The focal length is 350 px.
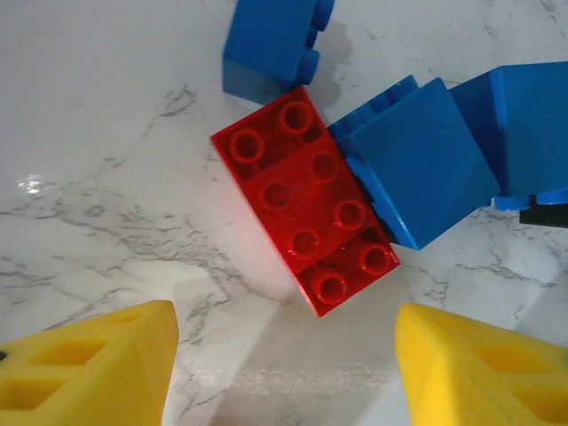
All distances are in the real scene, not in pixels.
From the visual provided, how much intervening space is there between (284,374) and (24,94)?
126 mm

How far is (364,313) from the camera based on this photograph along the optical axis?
0.129 metres

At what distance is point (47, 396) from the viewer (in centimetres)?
6.0

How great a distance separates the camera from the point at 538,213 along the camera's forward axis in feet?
0.423

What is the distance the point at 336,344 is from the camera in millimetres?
128

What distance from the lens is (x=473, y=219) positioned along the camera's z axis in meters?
0.135

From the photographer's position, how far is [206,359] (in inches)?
4.73

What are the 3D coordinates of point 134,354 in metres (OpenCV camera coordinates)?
(-0.031, 0.030, 0.071)

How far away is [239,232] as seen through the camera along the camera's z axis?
0.120m

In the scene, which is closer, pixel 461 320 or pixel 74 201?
pixel 461 320

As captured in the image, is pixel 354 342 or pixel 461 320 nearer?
pixel 461 320

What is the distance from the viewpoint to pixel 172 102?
0.114 m

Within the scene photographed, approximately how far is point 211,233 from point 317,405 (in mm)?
75

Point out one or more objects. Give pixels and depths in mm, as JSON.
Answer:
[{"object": "red eight-stud lego", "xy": [306, 213], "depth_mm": 102}]

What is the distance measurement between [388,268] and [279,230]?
0.121 ft

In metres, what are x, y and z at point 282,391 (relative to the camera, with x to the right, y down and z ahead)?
(0.000, 0.065, 0.125)

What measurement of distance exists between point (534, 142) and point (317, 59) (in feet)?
0.226

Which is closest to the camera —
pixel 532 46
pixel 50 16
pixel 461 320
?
pixel 461 320
